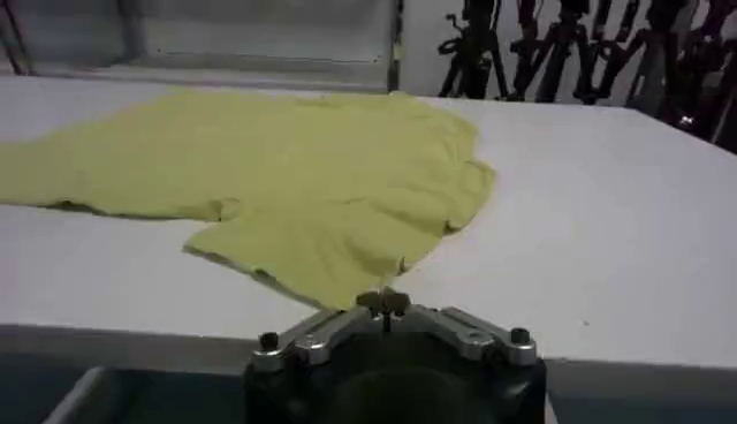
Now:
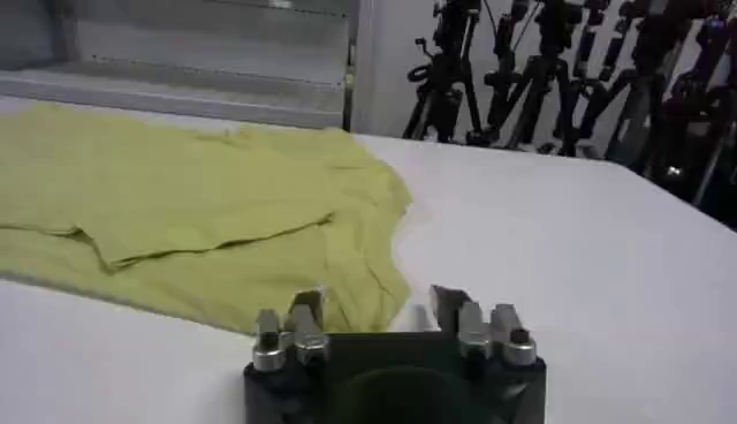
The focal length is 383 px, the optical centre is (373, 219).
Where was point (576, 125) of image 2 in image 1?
[595, 85]
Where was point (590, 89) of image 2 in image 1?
[607, 50]
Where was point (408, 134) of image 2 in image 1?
hidden
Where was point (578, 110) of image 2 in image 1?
[597, 70]
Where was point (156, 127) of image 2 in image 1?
[265, 98]
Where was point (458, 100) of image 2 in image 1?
[488, 68]
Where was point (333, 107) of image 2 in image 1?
[376, 81]
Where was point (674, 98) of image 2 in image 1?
[686, 55]
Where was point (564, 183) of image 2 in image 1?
[585, 123]
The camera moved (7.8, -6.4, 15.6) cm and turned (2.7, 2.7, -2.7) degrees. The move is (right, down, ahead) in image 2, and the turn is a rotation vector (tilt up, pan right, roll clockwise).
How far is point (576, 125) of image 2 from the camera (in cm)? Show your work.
In image 1: (595, 85)
Lens distortion: small
Corrected for the turn = (595, 85) rotated by (-2.7, -2.7, 2.7) degrees = (574, 118)
Disparity in y = 118 - 125 = -7 px, too small to triangulate
Depth by eye ≈ 121.5 cm
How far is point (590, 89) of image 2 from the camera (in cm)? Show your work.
In image 1: (607, 50)
Lens distortion: small
Corrected for the turn = (607, 50) rotated by (-2.7, -2.7, 2.7) degrees = (586, 86)
Disparity in x = 586 - 590 = -4 px, too small to triangulate
Depth by eye ≈ 117.0 cm
